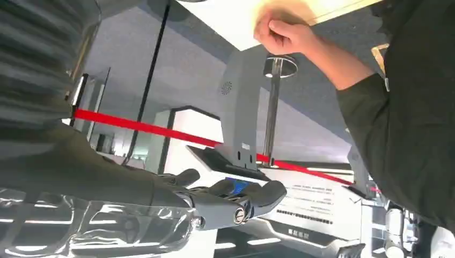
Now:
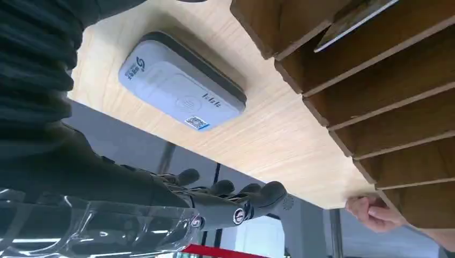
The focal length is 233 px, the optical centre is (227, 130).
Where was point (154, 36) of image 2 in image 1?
out of view
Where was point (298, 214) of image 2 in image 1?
[233, 98]
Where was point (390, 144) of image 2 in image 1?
out of view
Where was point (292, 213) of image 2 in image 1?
[229, 97]
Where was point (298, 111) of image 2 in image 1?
out of view
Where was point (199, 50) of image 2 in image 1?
out of view
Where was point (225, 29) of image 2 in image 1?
out of view
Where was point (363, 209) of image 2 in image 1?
[264, 22]
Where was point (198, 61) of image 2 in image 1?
out of view
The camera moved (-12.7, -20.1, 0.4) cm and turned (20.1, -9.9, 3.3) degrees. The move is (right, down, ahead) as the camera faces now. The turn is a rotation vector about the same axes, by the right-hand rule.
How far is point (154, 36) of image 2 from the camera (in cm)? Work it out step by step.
Match in image 1: out of view, so can't triangulate
Depth ≈ 20.4 cm
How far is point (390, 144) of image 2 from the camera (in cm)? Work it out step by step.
Match in image 1: out of view, so can't triangulate
Depth ≈ 12.7 cm
